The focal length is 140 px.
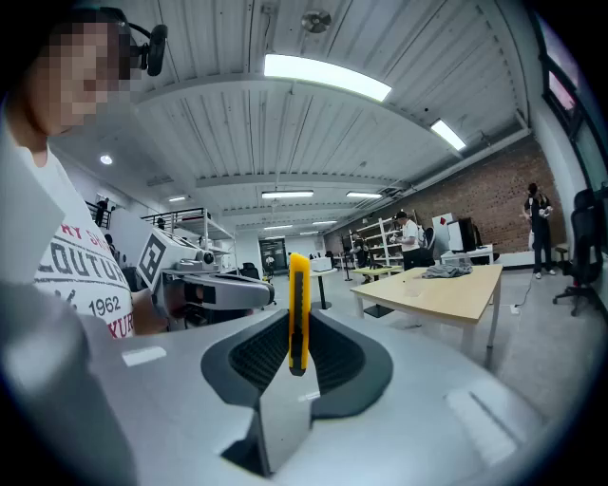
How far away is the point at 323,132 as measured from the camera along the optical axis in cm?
197.6

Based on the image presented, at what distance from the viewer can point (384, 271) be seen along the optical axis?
1994 millimetres

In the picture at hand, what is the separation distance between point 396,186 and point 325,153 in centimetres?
284.1

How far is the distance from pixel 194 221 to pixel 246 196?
224.0 cm

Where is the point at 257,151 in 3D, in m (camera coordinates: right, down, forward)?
(-0.777, -1.596, 2.221)

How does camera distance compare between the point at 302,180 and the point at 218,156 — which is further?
the point at 302,180

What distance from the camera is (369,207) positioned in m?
5.249

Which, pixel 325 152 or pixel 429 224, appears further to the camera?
pixel 429 224

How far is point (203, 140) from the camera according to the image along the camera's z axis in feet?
5.500

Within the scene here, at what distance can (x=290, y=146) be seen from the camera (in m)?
2.234

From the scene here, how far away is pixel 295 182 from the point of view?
314.1cm

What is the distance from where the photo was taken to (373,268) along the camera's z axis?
89.26 inches

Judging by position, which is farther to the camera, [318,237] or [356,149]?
[318,237]

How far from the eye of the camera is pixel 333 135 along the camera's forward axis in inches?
80.48

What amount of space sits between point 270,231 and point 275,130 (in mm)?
4097

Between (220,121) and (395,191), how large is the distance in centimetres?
514.6

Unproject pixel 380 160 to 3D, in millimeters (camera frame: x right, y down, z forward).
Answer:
(1801, -1875, 2816)

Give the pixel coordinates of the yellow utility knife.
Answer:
(298, 312)
